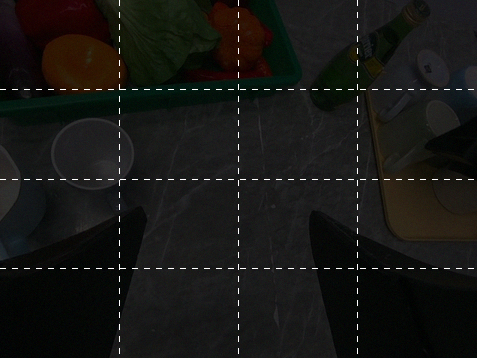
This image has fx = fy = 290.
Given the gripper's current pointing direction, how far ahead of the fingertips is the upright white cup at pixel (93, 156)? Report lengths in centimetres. 14.7 centimeters
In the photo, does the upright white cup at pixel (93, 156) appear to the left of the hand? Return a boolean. true
